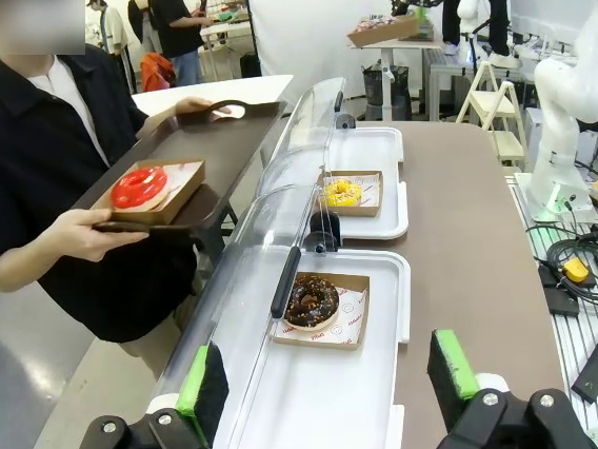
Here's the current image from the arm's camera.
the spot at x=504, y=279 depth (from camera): 0.6 meters.
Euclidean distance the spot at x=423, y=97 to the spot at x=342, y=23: 0.9 meters.
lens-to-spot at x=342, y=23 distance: 2.7 meters.
